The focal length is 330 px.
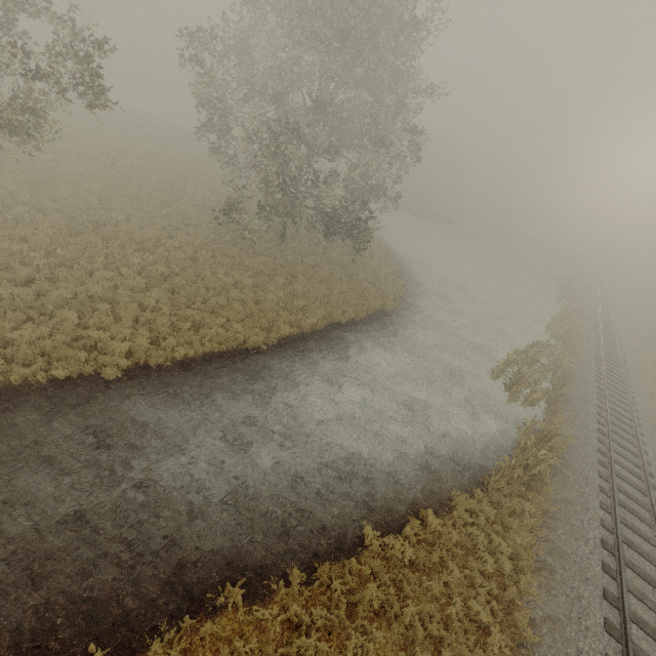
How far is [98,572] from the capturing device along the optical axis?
688cm

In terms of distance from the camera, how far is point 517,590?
30.2ft

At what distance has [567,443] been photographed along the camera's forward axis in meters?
15.4

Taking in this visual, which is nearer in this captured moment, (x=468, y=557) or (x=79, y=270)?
(x=468, y=557)

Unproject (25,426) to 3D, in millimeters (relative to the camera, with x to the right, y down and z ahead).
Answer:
(-7994, 2610, 8656)

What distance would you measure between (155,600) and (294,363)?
350 inches

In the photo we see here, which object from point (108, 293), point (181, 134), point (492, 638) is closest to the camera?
point (492, 638)

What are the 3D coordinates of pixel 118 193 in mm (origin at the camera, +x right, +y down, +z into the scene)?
(-13490, -8675, 21109)

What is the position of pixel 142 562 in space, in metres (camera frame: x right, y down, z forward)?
(-4.10, 5.19, 7.27)

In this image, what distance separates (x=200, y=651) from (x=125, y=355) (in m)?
8.78

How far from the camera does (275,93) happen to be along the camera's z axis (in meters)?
18.0

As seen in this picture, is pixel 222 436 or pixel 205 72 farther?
pixel 205 72

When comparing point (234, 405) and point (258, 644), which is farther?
point (234, 405)

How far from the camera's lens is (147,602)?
266 inches

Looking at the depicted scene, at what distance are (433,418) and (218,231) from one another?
695 inches

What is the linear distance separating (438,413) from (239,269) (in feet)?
42.3

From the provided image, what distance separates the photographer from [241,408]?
1155 cm

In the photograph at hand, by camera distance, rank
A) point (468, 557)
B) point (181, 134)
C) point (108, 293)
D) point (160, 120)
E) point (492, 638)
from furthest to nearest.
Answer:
point (160, 120) → point (181, 134) → point (108, 293) → point (468, 557) → point (492, 638)

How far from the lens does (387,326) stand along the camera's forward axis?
20.1m

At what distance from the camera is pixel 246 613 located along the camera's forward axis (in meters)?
7.11
